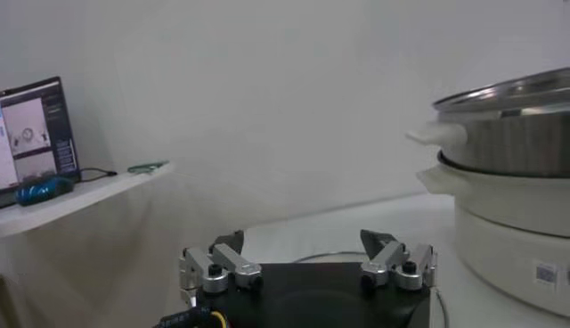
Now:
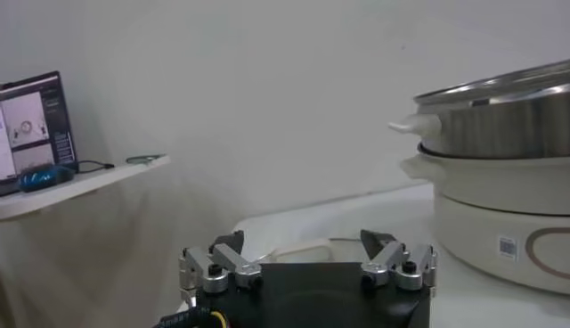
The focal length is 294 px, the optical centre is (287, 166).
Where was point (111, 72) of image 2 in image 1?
[113, 76]
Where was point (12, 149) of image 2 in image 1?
[14, 157]
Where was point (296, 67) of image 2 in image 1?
[303, 69]
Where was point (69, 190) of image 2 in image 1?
[69, 204]
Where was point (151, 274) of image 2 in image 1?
[157, 282]
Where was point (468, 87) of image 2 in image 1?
[494, 92]
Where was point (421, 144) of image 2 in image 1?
[441, 153]
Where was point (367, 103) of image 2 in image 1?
[378, 106]
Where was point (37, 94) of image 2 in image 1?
[39, 100]
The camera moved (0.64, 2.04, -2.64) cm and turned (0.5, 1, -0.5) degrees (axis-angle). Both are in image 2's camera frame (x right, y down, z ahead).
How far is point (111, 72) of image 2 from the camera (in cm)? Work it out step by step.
In image 1: (113, 76)
Lens distortion: small
With the camera's turn undone = (113, 76) rotated by (-0.5, -1, 0.5) degrees = (107, 76)
Shift in x = 107 − 111 = -4 px, too small to triangulate
Depth ≈ 74.9 cm
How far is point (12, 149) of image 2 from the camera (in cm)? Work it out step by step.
In image 1: (14, 157)
Lens distortion: small
With the camera's turn undone = (14, 157) rotated by (-0.5, -1, 0.5) degrees = (4, 157)
Shift in x = 4 − 12 = -8 px, too small to triangulate
Depth ≈ 70.9 cm
